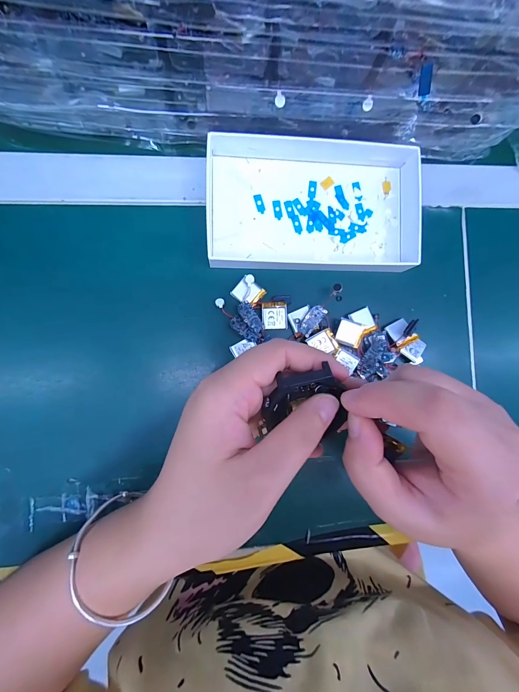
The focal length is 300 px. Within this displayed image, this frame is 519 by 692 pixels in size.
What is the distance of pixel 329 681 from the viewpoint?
0.599 feet

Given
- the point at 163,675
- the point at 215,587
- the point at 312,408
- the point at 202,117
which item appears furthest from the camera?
the point at 215,587

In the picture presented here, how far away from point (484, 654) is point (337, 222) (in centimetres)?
32.5

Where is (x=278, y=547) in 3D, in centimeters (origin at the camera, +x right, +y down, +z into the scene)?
(1.6, 16.9, 25.3)

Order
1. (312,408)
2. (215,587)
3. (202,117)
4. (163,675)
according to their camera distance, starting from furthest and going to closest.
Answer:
(215,587) > (202,117) > (163,675) > (312,408)

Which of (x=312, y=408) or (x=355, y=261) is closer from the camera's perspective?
(x=312, y=408)

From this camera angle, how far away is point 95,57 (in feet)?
0.644

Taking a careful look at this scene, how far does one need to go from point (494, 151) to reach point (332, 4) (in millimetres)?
215

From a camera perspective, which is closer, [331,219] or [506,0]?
[506,0]

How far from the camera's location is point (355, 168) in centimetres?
26.8

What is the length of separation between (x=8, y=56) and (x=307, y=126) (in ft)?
0.691

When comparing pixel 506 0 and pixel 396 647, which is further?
pixel 396 647

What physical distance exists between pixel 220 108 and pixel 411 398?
0.838ft

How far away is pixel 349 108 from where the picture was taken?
236 millimetres

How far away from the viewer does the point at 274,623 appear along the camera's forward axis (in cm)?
21.4

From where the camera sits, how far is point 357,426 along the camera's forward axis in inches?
5.80

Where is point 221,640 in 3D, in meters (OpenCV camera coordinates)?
(-0.025, 0.195, 0.200)

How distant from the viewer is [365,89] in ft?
0.713

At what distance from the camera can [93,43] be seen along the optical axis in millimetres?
189

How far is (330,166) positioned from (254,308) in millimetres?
143

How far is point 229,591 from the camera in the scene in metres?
0.267

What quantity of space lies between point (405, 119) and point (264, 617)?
15.43 inches

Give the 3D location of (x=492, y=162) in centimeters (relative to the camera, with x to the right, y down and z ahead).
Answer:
(22.5, -17.7, 29.1)
